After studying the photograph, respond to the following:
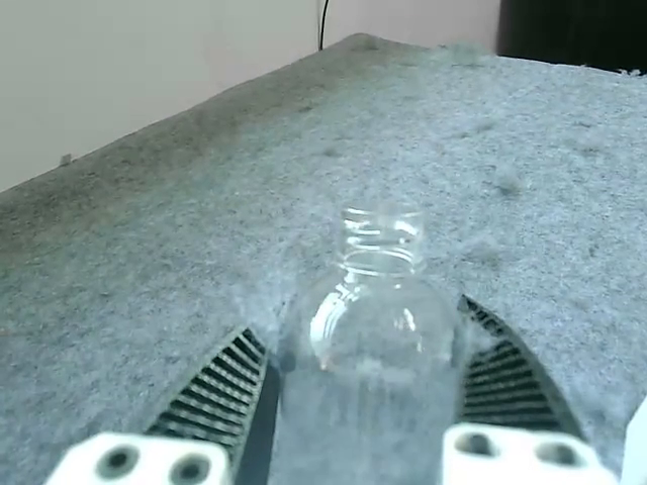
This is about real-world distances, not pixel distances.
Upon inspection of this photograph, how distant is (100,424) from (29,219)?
22.7 centimetres

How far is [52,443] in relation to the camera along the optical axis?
0.731 ft

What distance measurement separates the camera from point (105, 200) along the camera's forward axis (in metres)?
0.39

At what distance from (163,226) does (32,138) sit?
0.18 m

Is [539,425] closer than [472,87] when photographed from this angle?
Yes

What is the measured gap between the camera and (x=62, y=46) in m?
0.42

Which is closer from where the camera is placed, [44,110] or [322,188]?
[322,188]

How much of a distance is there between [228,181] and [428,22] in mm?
657

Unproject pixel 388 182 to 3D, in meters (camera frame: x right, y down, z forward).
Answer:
(0.055, -0.049, 0.379)

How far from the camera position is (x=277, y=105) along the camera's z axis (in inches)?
20.53

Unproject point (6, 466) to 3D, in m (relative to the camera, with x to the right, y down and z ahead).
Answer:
(-0.151, 0.107, 0.215)

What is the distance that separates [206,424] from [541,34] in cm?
132.6

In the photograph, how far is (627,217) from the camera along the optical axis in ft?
1.04

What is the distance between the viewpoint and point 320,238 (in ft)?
1.08

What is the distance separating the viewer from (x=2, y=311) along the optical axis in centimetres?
29.8

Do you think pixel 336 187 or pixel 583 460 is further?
pixel 336 187

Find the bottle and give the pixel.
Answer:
[373,334]

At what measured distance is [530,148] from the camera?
1.319 feet
